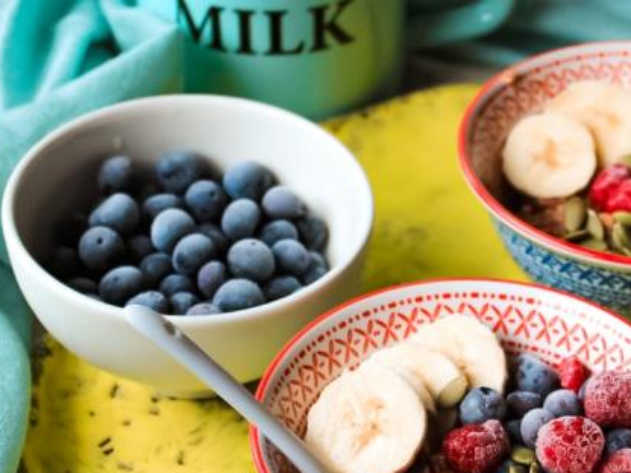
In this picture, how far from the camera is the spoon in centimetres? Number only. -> 53.1
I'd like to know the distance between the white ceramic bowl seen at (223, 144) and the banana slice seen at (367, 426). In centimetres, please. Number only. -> 14.0
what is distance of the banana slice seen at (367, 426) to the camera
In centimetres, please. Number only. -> 55.9
